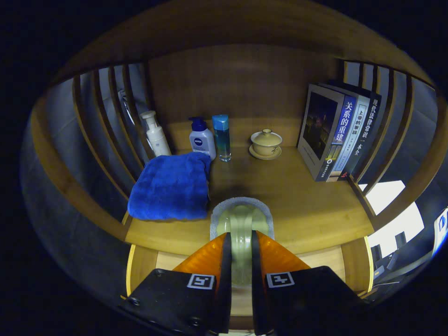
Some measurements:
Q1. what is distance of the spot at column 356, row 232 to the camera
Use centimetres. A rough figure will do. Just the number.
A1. 17

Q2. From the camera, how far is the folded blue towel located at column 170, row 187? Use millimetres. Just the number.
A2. 267

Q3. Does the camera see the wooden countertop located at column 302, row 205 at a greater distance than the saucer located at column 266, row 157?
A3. Nope.

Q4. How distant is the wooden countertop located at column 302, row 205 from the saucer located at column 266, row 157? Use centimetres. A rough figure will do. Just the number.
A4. 17

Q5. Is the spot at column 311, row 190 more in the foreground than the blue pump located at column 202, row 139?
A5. Yep.

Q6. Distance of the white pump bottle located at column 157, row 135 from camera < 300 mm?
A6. Nope.

